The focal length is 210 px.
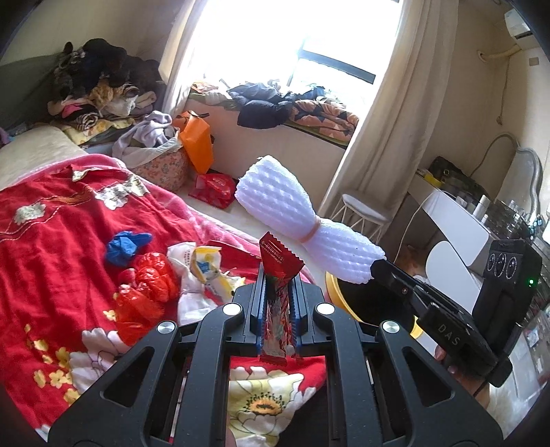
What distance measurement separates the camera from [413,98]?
38.42 inches

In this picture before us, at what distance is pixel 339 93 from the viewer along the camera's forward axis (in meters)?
1.41

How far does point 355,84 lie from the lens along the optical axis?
1697 millimetres

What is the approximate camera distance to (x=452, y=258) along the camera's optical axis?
578 mm

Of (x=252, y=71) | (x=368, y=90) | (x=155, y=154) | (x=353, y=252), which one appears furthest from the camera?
(x=252, y=71)

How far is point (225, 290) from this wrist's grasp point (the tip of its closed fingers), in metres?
0.16

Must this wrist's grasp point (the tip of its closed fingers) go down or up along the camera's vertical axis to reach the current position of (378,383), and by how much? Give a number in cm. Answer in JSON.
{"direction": "down", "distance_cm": 2.4}

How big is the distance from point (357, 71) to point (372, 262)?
224.8 cm

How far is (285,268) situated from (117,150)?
5.013 feet

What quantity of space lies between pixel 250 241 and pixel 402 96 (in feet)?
4.30

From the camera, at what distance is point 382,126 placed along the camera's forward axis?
1.12 metres

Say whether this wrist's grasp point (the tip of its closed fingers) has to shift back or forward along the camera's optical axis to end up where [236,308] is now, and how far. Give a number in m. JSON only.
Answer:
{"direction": "back", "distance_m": 0.051}

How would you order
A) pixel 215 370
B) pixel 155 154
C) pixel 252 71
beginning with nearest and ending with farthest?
pixel 215 370 < pixel 155 154 < pixel 252 71

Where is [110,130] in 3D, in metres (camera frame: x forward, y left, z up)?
(1.109, 1.215, 0.656)

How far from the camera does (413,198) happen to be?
4.119 feet

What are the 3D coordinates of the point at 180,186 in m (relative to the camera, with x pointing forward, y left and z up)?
(1.499, 0.719, 0.248)

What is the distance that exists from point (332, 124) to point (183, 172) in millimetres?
1117

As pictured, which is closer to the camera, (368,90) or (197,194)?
(197,194)

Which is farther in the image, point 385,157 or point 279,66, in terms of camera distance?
point 279,66

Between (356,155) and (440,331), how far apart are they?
1.25 metres

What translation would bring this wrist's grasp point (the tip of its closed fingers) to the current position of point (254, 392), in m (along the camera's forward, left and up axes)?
(0.043, 0.022, -0.154)

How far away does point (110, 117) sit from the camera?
108.8cm

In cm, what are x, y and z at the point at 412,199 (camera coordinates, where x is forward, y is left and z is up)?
(126.4, -97.2, 13.7)

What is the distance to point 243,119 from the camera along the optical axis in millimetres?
1461

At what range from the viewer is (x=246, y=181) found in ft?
0.57

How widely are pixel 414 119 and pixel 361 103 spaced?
1.521ft
